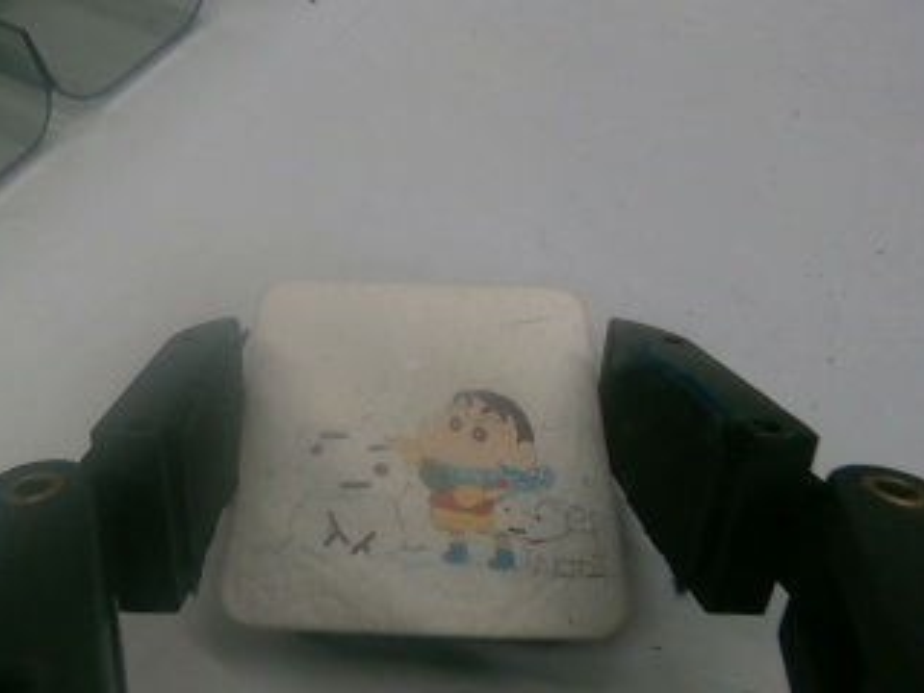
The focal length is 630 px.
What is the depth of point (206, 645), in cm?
9.8
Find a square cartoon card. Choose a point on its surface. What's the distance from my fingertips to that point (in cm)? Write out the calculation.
Where the fingertips would meet: pixel (421, 382), depth ~ 11.2 cm
Square cartoon card: pixel (425, 526), depth ~ 8.1 cm
Forward = object depth - fingertip depth = 8.1 - 11.2 = -3.1 cm
Right of the fingertips ~ -0.2 cm
Down from the fingertips ~ 1.7 cm
Total distance = sqrt(forward**2 + right**2 + down**2) = sqrt((-3.1)**2 + (-0.2)**2 + 1.7**2) = 3.5 cm
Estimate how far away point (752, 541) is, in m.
0.07
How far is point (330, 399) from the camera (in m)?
0.09
